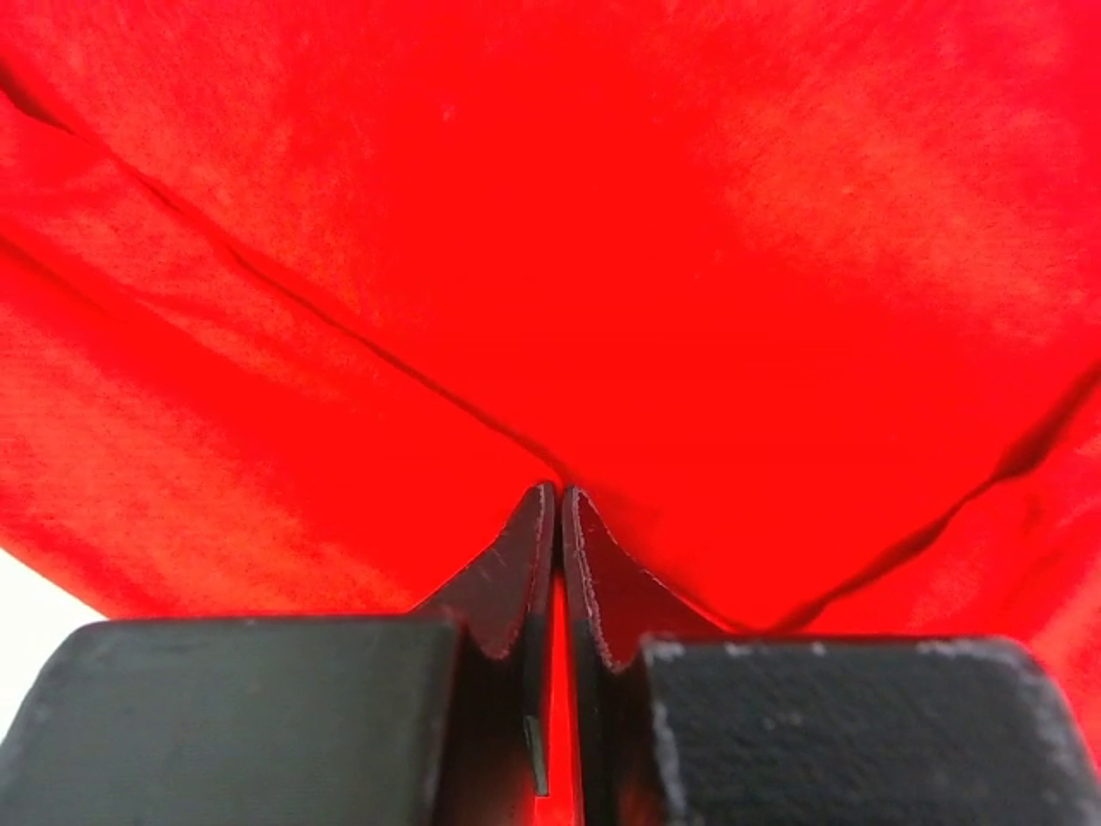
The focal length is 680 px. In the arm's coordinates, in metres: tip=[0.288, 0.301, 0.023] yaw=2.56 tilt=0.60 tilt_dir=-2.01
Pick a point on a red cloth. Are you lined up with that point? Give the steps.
Red cloth: pixel (362, 267)
Spot straight below the gripper: (561, 493)
Error right in the picture ≈ -0.043 m
Error up in the picture ≈ 0.051 m
Picture right, in the arm's axes = (cos(yaw), sin(yaw)) = (cos(2.56), sin(2.56)) = (-0.836, 0.549)
Picture up, in the arm's axes = (-sin(yaw), cos(yaw)) = (-0.549, -0.836)
Move = error right * picture right + error up * picture up = -0.043 * (-0.836, 0.549) + 0.051 * (-0.549, -0.836) = (0.008, -0.066) m
New position = tip + move = (0.288, 0.301) + (0.008, -0.066) = (0.296, 0.235) m
Distance to move = sqrt(0.008^2 + (-0.066)^2) = 0.066 m
Lined up (within 0.02 m)? 0.066 >= 0.02, so no
